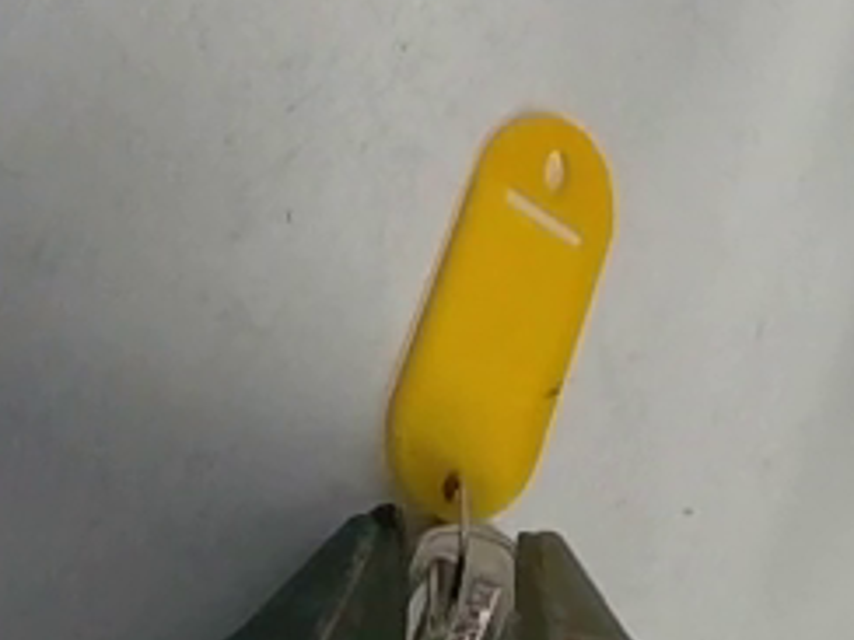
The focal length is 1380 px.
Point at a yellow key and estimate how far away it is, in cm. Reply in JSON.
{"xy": [512, 292], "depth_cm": 15.9}
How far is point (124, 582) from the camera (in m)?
0.129
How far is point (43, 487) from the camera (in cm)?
12.1
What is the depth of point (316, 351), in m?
0.143
